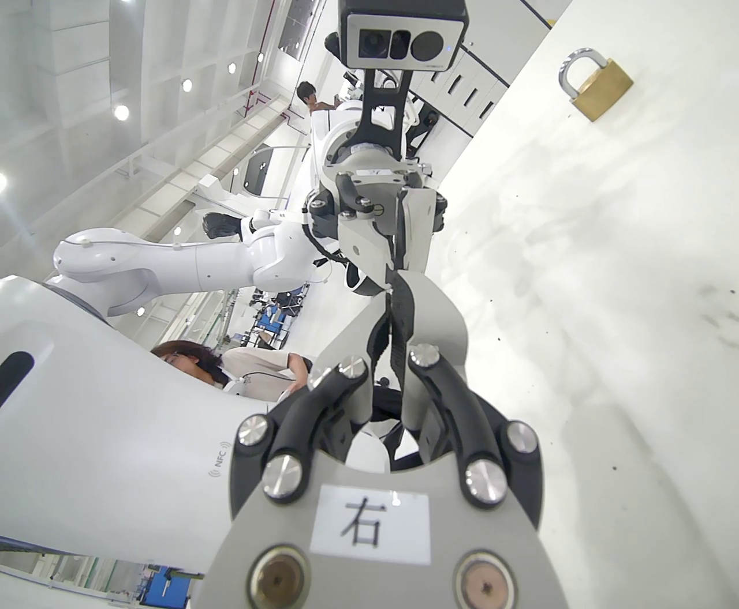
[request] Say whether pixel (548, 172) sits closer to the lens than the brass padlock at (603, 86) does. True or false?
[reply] false
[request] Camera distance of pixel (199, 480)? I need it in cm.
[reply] 29.0
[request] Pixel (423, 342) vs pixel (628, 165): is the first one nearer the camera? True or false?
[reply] true
